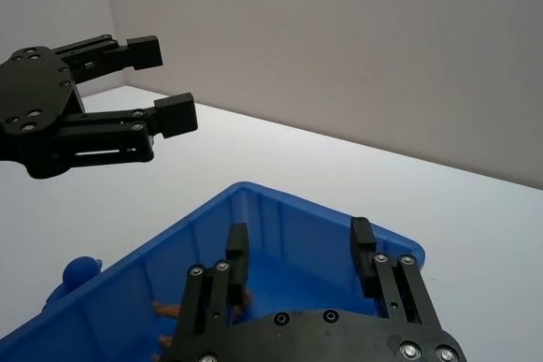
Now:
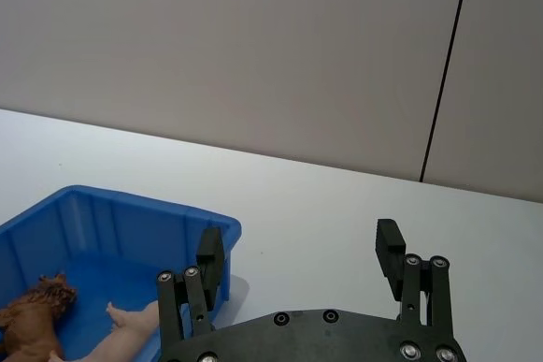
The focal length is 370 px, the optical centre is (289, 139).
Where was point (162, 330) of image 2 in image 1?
on the gripper
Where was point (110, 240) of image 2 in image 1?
[275, 241]
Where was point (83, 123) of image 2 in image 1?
[241, 115]
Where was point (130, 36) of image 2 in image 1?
[291, 31]
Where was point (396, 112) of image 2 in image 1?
out of view
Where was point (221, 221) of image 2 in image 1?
[401, 243]
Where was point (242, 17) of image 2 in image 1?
[413, 5]
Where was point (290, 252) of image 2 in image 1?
[469, 283]
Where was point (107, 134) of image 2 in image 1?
[263, 127]
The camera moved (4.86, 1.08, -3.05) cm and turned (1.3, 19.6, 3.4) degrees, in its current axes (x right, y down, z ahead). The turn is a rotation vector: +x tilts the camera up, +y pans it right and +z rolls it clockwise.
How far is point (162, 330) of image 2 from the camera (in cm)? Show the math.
In image 1: it moves with the camera, so can't triangulate
Depth ≈ 11.8 cm
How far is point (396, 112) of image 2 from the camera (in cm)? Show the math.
In image 1: out of view, so can't triangulate
Depth ≈ 51.5 cm
